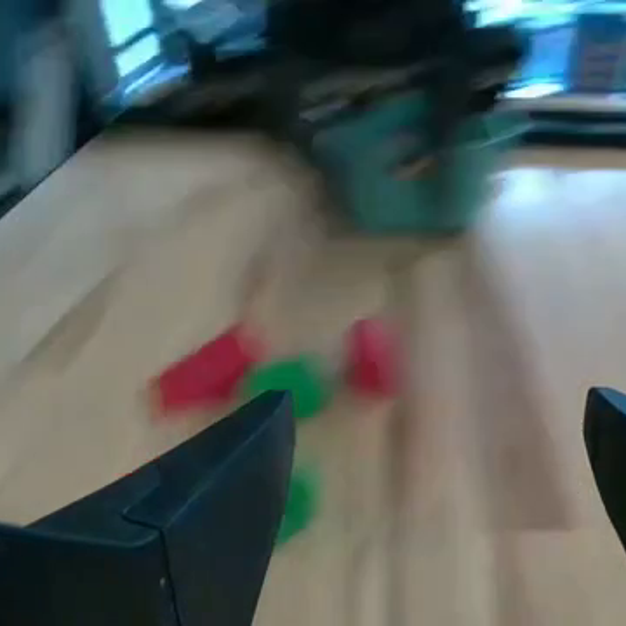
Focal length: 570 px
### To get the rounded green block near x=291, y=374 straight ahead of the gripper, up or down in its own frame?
Down

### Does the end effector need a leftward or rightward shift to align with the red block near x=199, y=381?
Left

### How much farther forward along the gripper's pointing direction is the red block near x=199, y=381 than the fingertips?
7.0 in

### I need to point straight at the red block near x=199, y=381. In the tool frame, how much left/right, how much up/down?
4.6 in left, 3.3 in down

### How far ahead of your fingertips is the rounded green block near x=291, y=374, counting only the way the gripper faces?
6.8 in

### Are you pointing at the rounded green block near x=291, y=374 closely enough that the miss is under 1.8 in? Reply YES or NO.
NO

